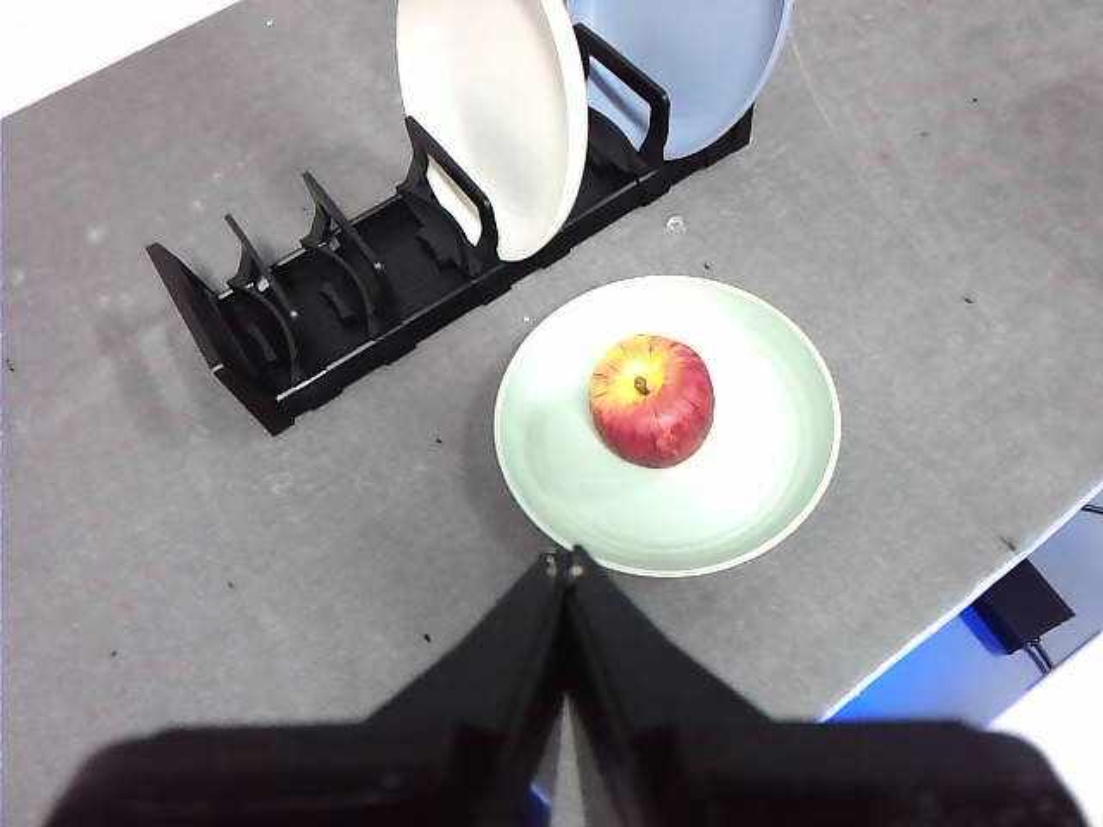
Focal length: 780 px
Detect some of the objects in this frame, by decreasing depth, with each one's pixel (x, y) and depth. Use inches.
1. black dish rack: [285, 336], 20.3 in
2. white plate: [712, 59], 20.2 in
3. white plate: [500, 85], 19.9 in
4. light green plate: [769, 457], 18.0 in
5. red apple: [652, 398], 16.4 in

